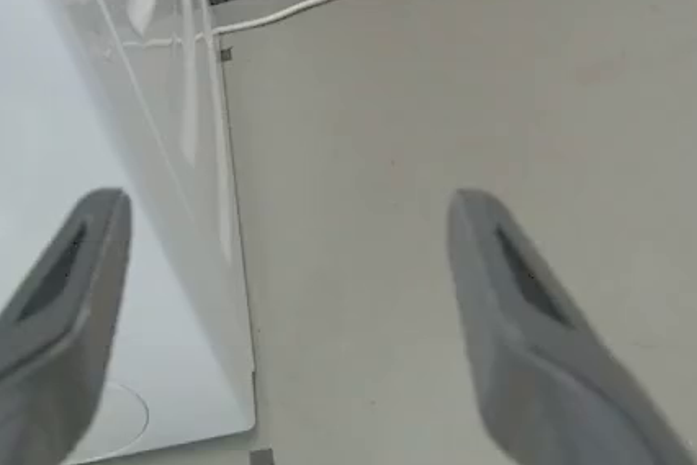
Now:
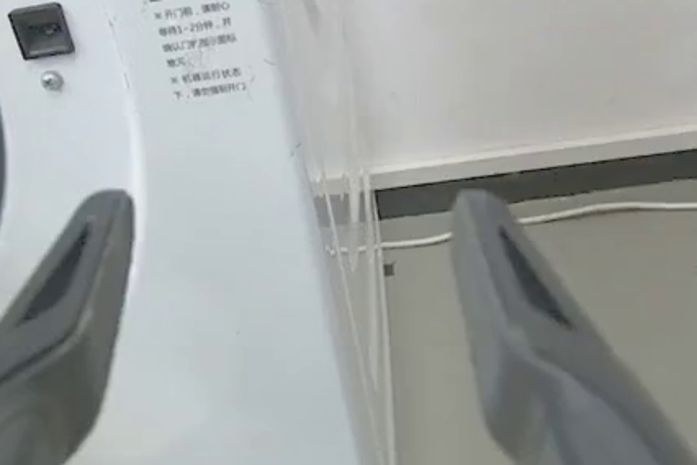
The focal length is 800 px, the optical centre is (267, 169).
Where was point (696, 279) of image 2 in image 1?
[532, 27]
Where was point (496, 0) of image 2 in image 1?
out of view
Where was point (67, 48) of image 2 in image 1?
out of view
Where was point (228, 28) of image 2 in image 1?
out of view
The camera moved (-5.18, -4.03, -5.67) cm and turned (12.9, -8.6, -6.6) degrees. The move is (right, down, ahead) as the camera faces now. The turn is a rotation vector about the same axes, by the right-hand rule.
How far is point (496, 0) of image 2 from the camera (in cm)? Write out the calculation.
Same point in image 1: out of view, so can't triangulate
Depth by eye ≈ 83.3 cm
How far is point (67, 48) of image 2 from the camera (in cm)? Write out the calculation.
Same point in image 1: out of view, so can't triangulate
Depth by eye ≈ 33.0 cm
